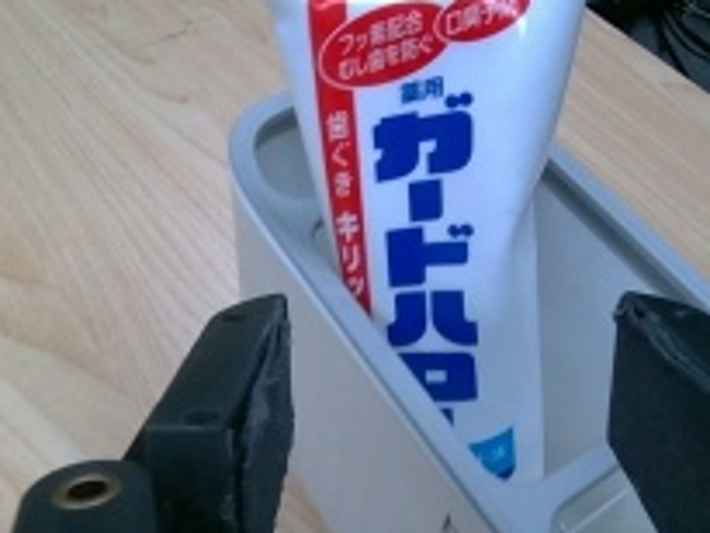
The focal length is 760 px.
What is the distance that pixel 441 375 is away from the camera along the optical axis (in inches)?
6.03

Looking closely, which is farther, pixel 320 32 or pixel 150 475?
pixel 320 32

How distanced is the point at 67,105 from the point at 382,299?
25.1cm

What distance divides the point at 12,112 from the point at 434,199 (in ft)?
0.87

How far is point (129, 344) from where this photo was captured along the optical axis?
10.69 inches

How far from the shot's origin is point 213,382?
76 millimetres

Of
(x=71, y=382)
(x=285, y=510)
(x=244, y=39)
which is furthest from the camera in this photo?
(x=244, y=39)

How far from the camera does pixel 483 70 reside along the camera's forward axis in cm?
13.1

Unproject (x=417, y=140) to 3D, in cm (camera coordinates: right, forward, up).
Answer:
(1.2, 13.8, 2.3)

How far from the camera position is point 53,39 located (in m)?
0.38

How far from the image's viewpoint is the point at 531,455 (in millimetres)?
166

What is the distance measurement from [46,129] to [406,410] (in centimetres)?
26.0

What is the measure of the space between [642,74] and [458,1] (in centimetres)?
32.3

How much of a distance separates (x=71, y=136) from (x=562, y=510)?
0.920 feet

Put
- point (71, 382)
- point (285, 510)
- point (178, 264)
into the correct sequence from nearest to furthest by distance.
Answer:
1. point (285, 510)
2. point (71, 382)
3. point (178, 264)

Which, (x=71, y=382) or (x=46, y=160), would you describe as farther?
(x=46, y=160)

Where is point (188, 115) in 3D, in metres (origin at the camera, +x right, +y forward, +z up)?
(-0.075, 0.351, 0.068)

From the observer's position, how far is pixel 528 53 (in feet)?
0.43

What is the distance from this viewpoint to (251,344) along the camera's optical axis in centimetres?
8.5

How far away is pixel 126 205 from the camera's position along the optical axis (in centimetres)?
31.3

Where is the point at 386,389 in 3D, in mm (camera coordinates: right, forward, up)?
(6, 140, -23)

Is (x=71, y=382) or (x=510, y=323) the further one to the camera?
(x=71, y=382)

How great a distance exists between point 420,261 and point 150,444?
0.281ft
